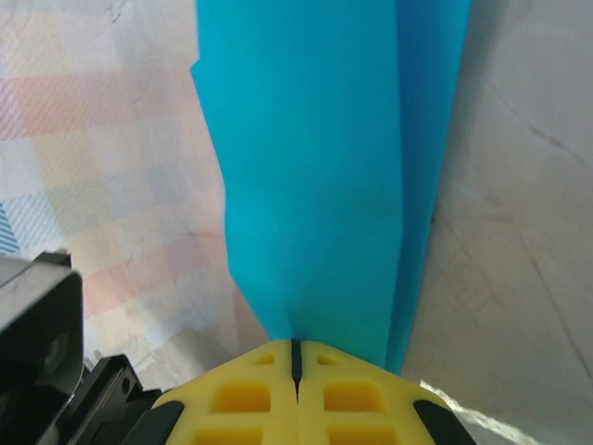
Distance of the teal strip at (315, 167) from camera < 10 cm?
yes

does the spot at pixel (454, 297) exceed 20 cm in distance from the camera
no

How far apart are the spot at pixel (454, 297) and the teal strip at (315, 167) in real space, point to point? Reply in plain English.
Measured in 3D, the distance from the spot at pixel (454, 297) to the teal strip at (315, 167) is 3.8 cm.

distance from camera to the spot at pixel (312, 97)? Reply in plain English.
Measured from the camera, the spot at pixel (312, 97) is 7.4 cm away.

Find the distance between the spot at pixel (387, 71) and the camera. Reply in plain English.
The picture puts the spot at pixel (387, 71) at a depth of 6.2 cm.

